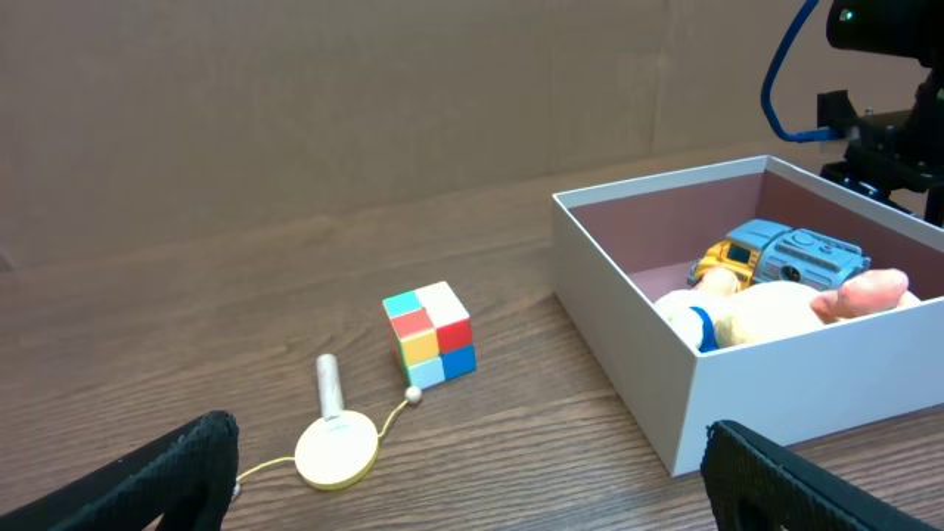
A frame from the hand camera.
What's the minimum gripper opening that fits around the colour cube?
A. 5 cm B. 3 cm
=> A. 5 cm
